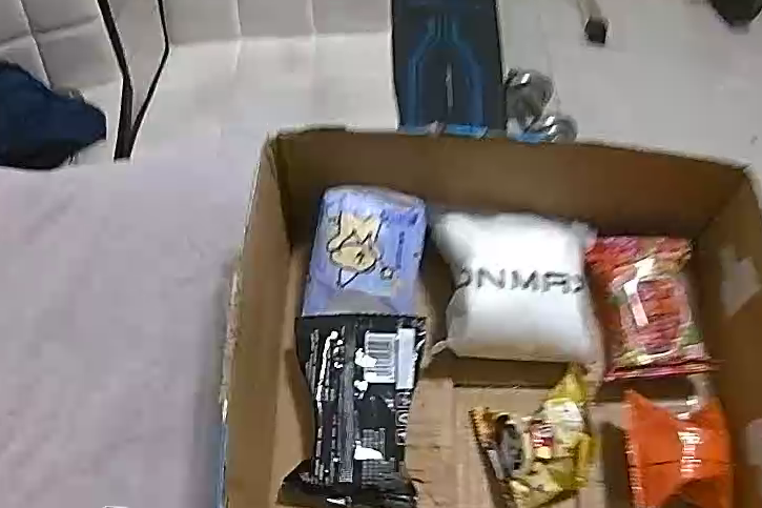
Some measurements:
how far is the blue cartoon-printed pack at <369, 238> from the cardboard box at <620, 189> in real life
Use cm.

17.9 centimetres

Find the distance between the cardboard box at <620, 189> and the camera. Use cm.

42.2 centimetres

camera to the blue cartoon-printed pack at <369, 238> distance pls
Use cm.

40.9 centimetres

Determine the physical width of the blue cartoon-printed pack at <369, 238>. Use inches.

2.7 inches

